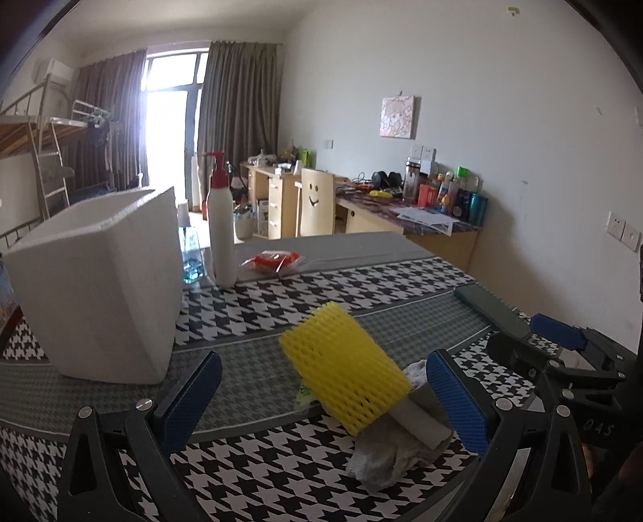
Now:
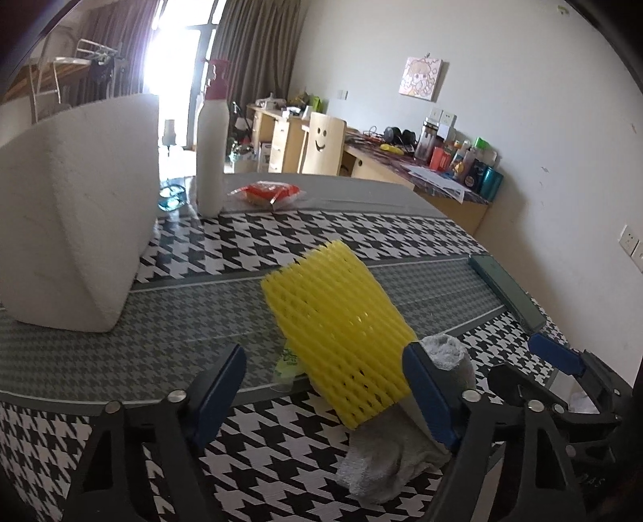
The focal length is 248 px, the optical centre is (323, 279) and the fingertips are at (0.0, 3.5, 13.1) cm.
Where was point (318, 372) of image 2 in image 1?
[325, 397]
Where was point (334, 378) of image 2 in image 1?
[338, 400]
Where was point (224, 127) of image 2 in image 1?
[229, 211]
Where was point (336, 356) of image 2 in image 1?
[337, 385]
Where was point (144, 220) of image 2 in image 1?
[176, 294]
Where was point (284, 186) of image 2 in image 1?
[286, 255]
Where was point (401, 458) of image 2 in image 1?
[396, 455]
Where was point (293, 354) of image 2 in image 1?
[307, 387]
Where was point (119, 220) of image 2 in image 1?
[160, 297]
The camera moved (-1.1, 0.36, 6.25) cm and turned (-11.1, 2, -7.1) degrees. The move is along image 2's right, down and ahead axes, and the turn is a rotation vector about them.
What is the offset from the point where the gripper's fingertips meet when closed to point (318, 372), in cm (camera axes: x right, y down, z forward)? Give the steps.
Same point in image 1: (325, 397)
Lens distortion: too large to triangulate
Depth by eye ≈ 13.3 cm
Right of the camera ≈ -0.3 cm
Down from the camera ≈ 5.3 cm
From the fingertips = (right, down, depth) - fingertips = (-0.3, 5.3, 13.3) - (0.0, 3.5, 13.1) = (-0.3, 1.8, 0.2) cm
Is that point where the fingertips would close? maybe
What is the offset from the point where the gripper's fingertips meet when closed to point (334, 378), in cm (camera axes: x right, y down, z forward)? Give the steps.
Same point in image 1: (338, 400)
Lens distortion: too large to triangulate
Depth by eye ≈ 13.0 cm
Right of the camera ≈ 0.6 cm
Down from the camera ≈ 5.5 cm
From the fingertips = (right, down, depth) - fingertips = (0.6, 5.5, 13.0) - (0.0, 3.5, 13.1) = (0.6, 2.0, -0.1) cm
Is that point where the fingertips would close? no
